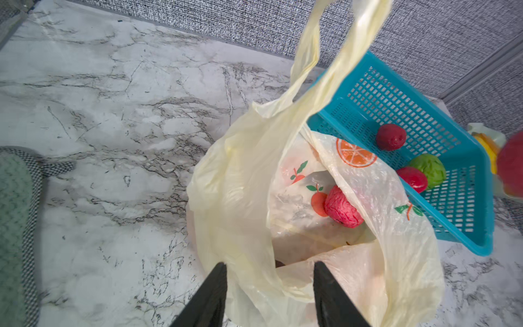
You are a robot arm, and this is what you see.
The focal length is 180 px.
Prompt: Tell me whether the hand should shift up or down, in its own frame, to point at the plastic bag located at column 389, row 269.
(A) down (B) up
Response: A

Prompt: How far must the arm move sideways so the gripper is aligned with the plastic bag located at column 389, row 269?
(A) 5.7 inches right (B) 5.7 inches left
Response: A

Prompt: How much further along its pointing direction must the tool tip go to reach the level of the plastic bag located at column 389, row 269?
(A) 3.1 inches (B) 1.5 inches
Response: A

